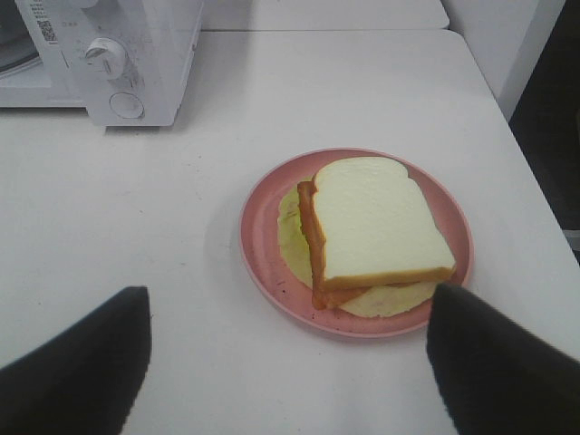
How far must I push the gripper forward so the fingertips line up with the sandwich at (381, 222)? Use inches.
9.8 inches.

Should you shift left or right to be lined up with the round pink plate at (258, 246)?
Left.

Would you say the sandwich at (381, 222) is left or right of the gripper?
Right.

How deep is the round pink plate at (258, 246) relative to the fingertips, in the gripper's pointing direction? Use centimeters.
27.8 centimeters.

